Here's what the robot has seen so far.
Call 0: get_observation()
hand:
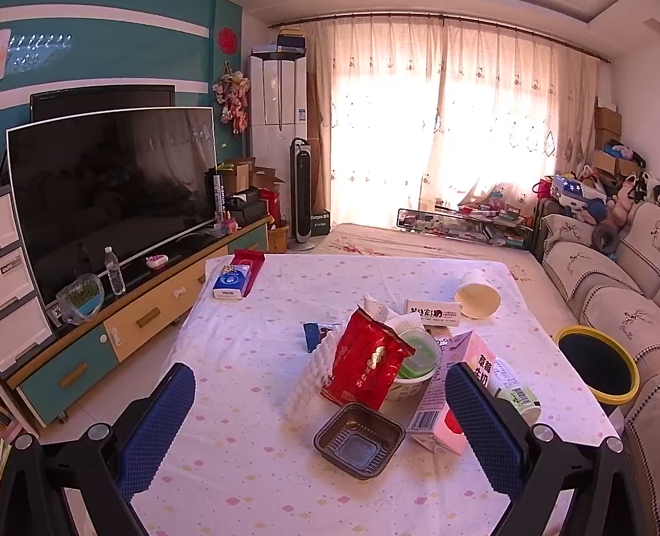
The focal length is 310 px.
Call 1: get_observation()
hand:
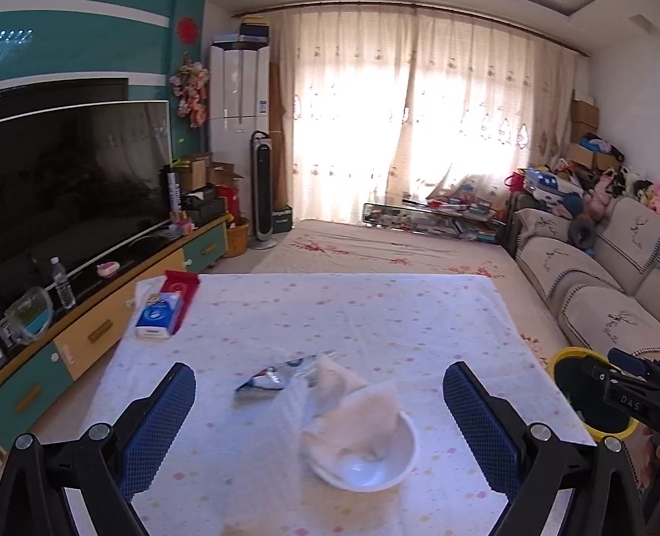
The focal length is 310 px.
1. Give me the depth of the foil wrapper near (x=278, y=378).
Approximately 31.6 centimetres.
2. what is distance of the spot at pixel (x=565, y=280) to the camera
That's 131.6 centimetres.
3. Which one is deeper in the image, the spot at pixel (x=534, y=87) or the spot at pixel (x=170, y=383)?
I'd go with the spot at pixel (x=534, y=87).
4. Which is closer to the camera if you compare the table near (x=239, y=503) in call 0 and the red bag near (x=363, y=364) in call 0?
It's the table.
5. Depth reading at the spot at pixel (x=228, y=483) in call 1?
It's roughly 20.9 centimetres from the lens.
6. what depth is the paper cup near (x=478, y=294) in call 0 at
46.7 centimetres from the camera.
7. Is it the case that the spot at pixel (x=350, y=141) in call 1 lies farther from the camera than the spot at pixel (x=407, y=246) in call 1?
yes
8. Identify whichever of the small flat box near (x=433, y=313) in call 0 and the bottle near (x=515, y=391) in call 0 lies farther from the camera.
Farther: the small flat box
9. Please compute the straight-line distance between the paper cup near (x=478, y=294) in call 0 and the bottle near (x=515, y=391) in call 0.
My estimate is 23.2 centimetres.
